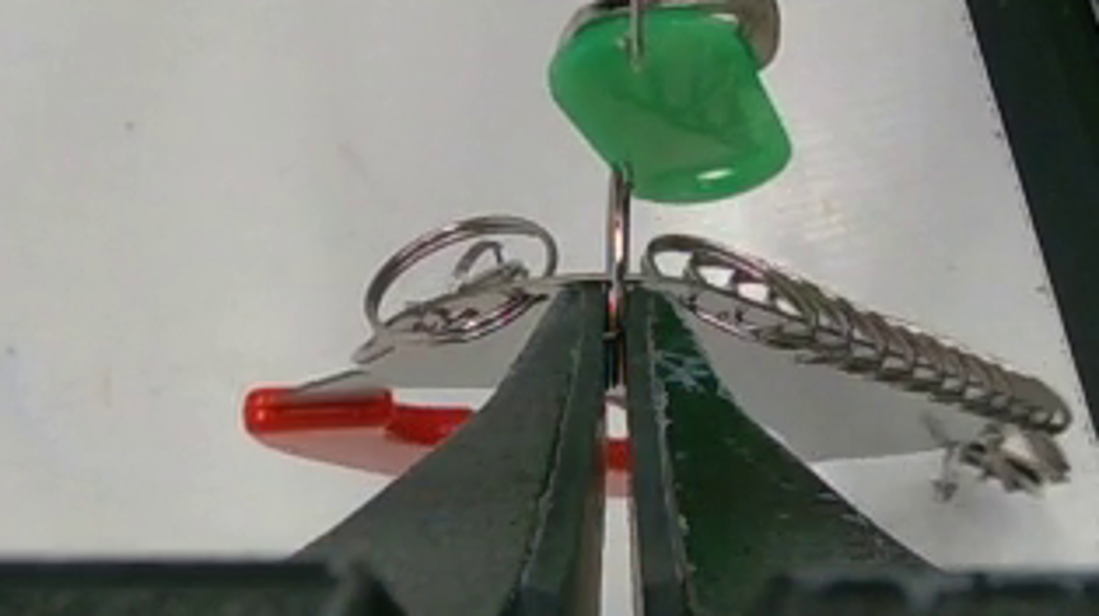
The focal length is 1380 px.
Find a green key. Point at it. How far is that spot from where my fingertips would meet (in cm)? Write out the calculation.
Where the fingertips would meet: pixel (615, 324), depth ≈ 14.9 cm
Green key: pixel (680, 117), depth ≈ 15.1 cm
Ahead = object depth − fingertip depth = 15.1 − 14.9 = 0.2 cm
Right of the fingertips ≈ 0.7 cm
Down from the fingertips ≈ -2.2 cm
Straight-line distance = √(ahead² + right² + down²) = √(0.2² + 0.7² + (-2.2)²) = 2.3 cm
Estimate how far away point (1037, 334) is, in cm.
35.7
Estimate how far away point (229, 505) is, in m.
0.380
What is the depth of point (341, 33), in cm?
43.1
